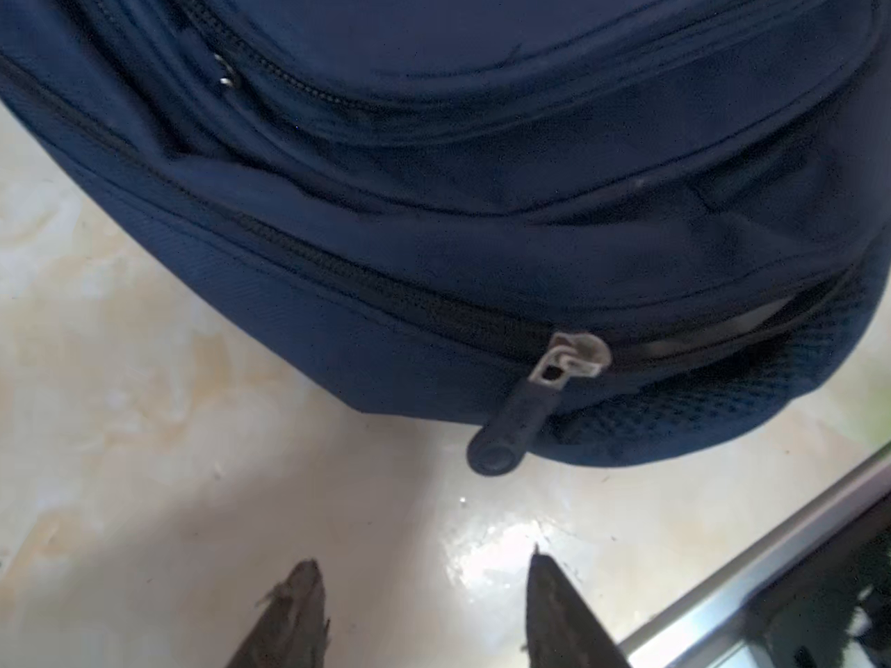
[request] How far are the gripper fingertips from the main zipper at [325, 267]? Use inches. Just the number.
[reply] 2.9
